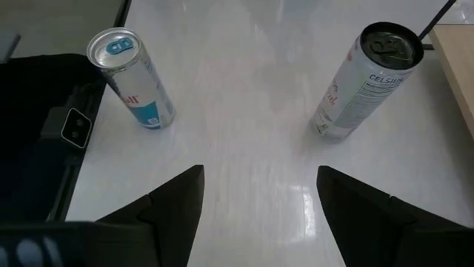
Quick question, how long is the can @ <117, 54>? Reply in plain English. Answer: The longest measurement of the can @ <117, 54> is around 13.8 cm.
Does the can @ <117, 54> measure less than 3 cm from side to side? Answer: no
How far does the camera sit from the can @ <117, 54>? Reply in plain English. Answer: The depth of the can @ <117, 54> is 23.3 cm.
